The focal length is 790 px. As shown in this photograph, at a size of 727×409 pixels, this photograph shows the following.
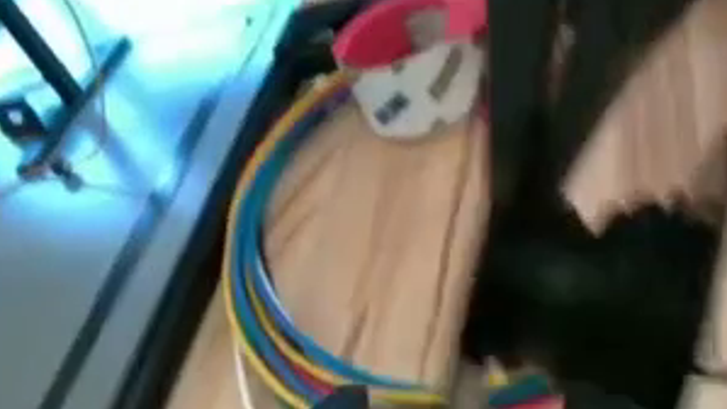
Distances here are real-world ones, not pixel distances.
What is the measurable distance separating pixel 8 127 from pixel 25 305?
1.12 metres

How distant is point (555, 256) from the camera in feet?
0.45

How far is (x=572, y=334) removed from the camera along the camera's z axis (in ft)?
0.43

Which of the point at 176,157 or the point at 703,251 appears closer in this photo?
the point at 703,251

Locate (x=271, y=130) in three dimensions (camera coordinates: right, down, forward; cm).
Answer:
(-6.4, -5.0, 55.9)

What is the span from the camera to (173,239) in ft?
6.95

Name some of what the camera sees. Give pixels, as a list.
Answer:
- red-and-white roll (416, 57)

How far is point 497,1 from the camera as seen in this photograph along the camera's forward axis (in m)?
0.15

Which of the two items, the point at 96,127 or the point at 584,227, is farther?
the point at 96,127

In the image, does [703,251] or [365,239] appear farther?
[365,239]

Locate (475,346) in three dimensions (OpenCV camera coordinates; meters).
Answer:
(0.020, 0.026, 0.141)

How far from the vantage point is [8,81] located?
3.40 m

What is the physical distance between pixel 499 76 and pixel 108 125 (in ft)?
9.22

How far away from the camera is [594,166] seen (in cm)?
41.8

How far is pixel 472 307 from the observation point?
14.1 centimetres

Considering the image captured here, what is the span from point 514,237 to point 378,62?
15.07 inches

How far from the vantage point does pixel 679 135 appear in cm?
41.1

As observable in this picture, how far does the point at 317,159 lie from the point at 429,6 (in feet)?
0.39
